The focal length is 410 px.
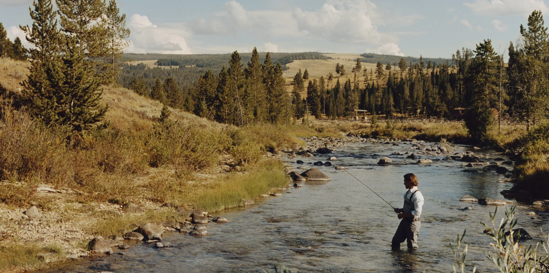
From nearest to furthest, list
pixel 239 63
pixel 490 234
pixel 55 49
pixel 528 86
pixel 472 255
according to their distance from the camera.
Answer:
pixel 490 234 < pixel 472 255 < pixel 55 49 < pixel 528 86 < pixel 239 63

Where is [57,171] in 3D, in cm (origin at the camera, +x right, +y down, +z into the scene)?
(-745, 118, 1398)

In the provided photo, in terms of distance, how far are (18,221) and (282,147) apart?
31557 millimetres

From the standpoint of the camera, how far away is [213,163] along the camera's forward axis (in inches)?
879

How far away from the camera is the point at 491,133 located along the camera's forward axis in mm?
45969

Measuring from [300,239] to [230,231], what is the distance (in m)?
2.24

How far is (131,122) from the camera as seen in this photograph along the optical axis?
3216cm

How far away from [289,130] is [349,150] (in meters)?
10.1

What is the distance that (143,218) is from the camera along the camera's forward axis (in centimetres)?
1250

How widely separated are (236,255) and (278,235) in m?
2.19

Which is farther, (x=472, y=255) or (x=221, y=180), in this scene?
(x=221, y=180)

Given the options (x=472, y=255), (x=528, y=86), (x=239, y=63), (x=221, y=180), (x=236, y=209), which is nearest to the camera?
(x=472, y=255)

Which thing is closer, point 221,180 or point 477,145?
point 221,180

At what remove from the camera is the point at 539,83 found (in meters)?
43.0

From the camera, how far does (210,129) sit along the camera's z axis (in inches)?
1336

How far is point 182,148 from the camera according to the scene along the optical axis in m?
21.6

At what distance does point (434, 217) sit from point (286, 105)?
198 feet

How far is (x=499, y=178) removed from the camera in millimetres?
22984

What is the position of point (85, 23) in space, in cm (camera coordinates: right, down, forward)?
(-1510, -902, 3266)

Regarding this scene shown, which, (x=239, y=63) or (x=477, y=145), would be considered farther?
(x=239, y=63)

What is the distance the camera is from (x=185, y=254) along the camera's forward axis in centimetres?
1024

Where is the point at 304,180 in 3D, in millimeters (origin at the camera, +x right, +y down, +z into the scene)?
(1677, 2438, 22781)

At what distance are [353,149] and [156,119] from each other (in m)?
20.9
